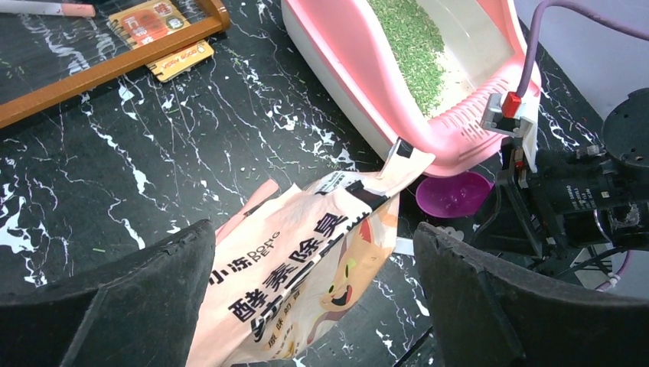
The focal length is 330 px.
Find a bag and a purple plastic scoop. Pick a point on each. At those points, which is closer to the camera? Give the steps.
Bag: pixel (304, 244), depth ≈ 24.6 cm
Purple plastic scoop: pixel (451, 196), depth ≈ 45.4 cm
Compare the depths: 24.6 < 45.4
Answer: bag
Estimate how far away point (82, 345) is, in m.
0.065
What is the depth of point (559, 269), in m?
0.488
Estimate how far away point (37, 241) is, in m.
0.327
